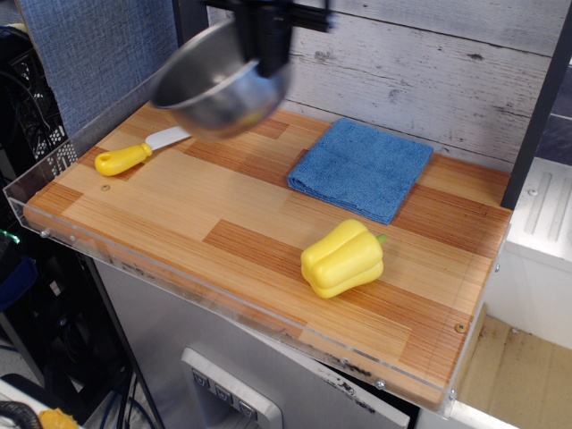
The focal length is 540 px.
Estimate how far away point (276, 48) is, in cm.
35.7
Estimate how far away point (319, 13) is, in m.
0.335
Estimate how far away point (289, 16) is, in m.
0.346
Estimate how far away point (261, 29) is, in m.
0.351
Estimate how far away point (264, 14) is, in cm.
34.4
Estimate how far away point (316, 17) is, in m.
0.335
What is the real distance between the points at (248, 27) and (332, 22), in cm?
5.8
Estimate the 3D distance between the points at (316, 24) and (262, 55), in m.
0.046
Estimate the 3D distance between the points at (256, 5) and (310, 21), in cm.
4.2
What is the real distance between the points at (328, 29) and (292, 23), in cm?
2.5
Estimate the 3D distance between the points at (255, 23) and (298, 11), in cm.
3.9
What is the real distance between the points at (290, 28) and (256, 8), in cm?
2.5
